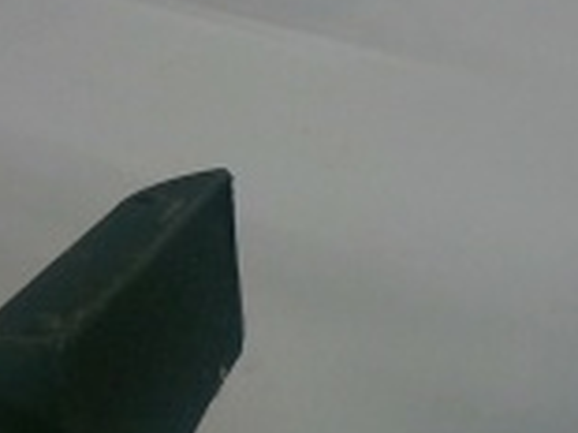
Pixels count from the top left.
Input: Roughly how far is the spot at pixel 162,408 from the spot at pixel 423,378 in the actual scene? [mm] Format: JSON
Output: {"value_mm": 122}
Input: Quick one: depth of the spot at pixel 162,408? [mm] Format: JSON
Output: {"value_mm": 82}
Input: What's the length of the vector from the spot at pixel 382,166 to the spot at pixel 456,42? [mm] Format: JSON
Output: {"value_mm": 55}
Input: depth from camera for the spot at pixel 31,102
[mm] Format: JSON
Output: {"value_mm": 297}
